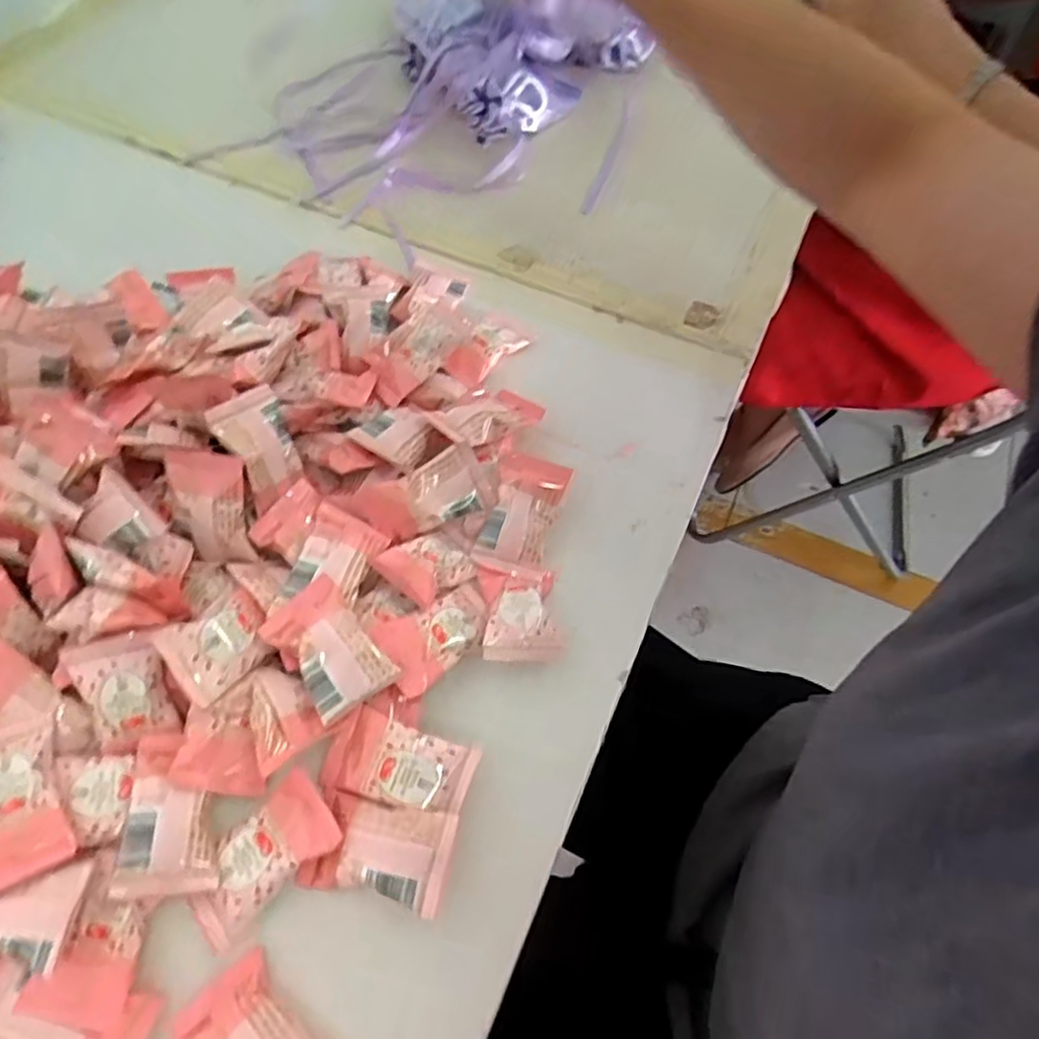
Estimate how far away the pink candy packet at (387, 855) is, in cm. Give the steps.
Edge pixels: (300, 870), (438, 907)
True size: about 6.4 cm
Size in pixels = sqrt((438 - 300)^2 + (907 - 870)^2) = 143 px
Focal length: about 710 px
Depth = focal length * true size / size in pixels = 710 * 6.4 / 143 = 31.8 cm
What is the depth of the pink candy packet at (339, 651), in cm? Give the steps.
Edge pixels: (292, 598), (364, 701)
True size: about 6.0 cm
Size in pixels = sqrt((364 - 292)^2 + (701 - 598)^2) = 126 px
Depth = focal length * true size / size in pixels = 710 * 6.0 / 126 = 33.8 cm
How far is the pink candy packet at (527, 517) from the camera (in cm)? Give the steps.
Edge pixels: (537, 458), (500, 570)
True size: about 6.6 cm
Size in pixels = sqrt((537 - 500)^2 + (570 - 458)^2) = 118 px
Depth = focal length * true size / size in pixels = 710 * 6.6 / 118 = 39.7 cm
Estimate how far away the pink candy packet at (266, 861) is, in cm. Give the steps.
Edge pixels: (195, 917), (324, 800)
True size: about 7.7 cm
Size in pixels = sqrt((324 - 195)^2 + (917 - 800)^2) = 174 px
Depth = focal length * true size / size in pixels = 710 * 7.7 / 174 = 31.4 cm
